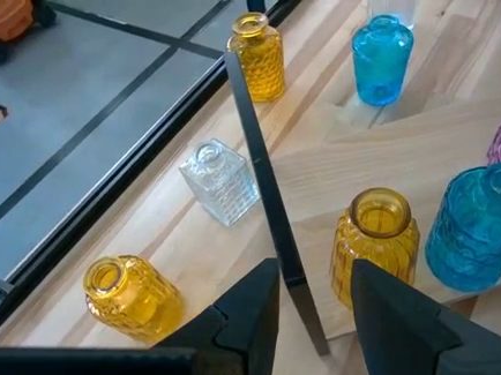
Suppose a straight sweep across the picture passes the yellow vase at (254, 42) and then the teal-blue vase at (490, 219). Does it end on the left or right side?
right
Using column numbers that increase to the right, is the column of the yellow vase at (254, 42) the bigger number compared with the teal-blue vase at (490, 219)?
no
